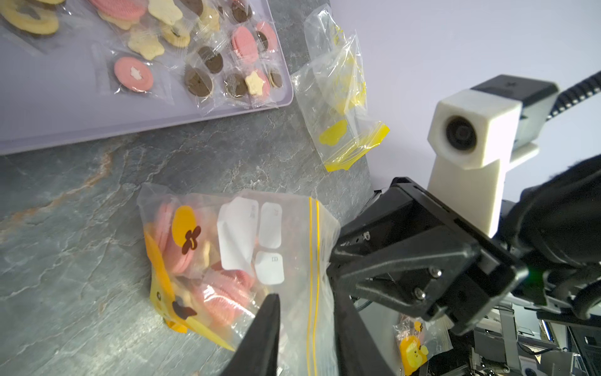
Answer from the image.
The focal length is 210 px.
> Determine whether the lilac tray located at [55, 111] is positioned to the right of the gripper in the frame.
no
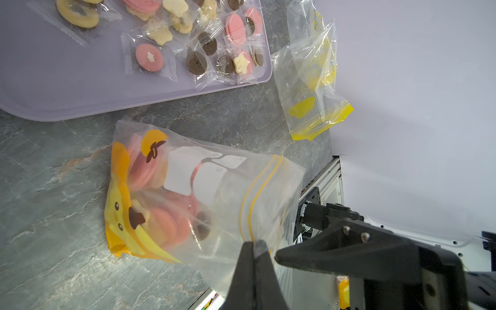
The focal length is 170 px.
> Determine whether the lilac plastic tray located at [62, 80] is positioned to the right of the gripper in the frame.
no
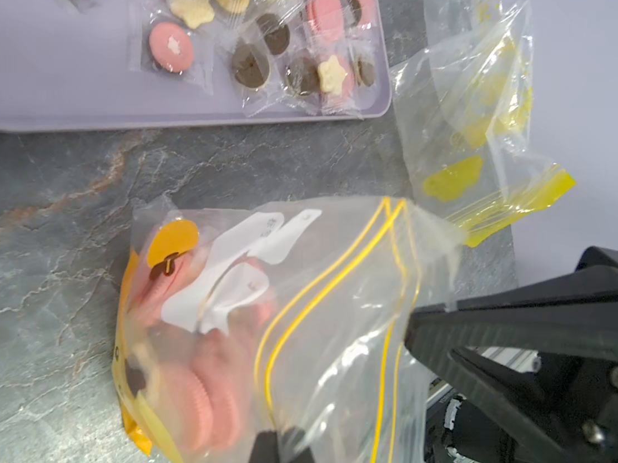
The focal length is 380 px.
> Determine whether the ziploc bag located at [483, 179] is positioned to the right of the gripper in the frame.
yes
